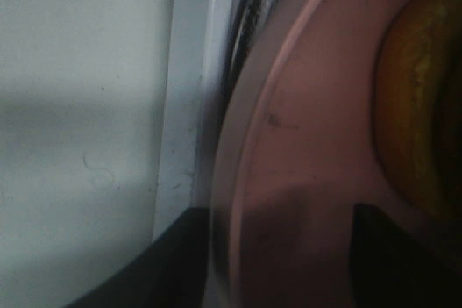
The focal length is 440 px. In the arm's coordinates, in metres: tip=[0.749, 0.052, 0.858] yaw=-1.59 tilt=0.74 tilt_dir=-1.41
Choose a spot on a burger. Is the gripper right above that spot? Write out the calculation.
Burger: at (430, 106)
Where the gripper would land: (143, 165)
Offset right in the image ≈ 0.085 m
Offset up in the image ≈ 0.025 m
Image right, in the arm's axes = (cos(yaw), sin(yaw)) = (cos(-1.59), sin(-1.59)) = (-0.019, -1.000)
Image up, in the arm's axes = (-sin(yaw), cos(yaw)) = (1.000, -0.019)
Move = offset right · image right + offset up · image up = 0.085 · (-0.019, -1.000) + 0.025 · (1.000, -0.019) = (0.023, -0.085) m
Target = tip + move = (0.749, 0.052) + (0.023, -0.085) = (0.772, -0.033) m
Distance to move = √(0.023² + (-0.085)²) = 0.088 m
Lined up (within 0.02 m)? 0.088 ≥ 0.02, so no
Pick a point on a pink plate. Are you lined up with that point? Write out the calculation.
Pink plate: at (307, 106)
Where the gripper would land: (143, 165)
Offset right in the image ≈ 0.039 m
Offset up in the image ≈ 0.027 m
Image right, in the arm's axes = (cos(yaw), sin(yaw)) = (cos(-1.59), sin(-1.59)) = (-0.019, -1.000)
Image up, in the arm's axes = (-sin(yaw), cos(yaw)) = (1.000, -0.019)
Move = offset right · image right + offset up · image up = 0.039 · (-0.019, -1.000) + 0.027 · (1.000, -0.019) = (0.026, -0.040) m
Target = tip + move = (0.749, 0.052) + (0.026, -0.040) = (0.775, 0.012) m
Distance to move = √(0.026² + (-0.040)²) = 0.048 m
Lined up (within 0.02 m)? 0.048 ≥ 0.02, so no
